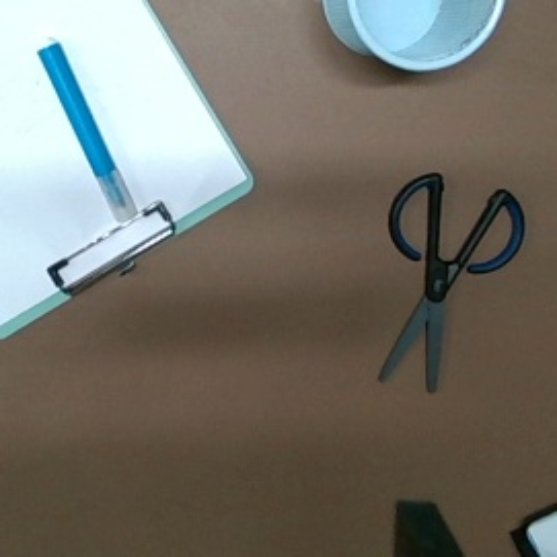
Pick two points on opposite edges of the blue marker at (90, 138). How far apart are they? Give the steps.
Actual size ≈ 12.7 cm
Edges: (48, 46), (127, 218)
Size in the image = √((127 − 48)² + (218 − 46)²) = 189 px
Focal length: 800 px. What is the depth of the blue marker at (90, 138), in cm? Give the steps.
Depth = focal length × actual size / size in the image = 800 × 12.7 / 189 = 53.8 cm
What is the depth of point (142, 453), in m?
0.602
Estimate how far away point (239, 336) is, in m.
0.584
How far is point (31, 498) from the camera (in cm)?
60.7
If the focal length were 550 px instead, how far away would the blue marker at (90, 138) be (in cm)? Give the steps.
Depth = focal length × actual size / size in the image = 550 × 12.7 / 189 = 37.0 cm
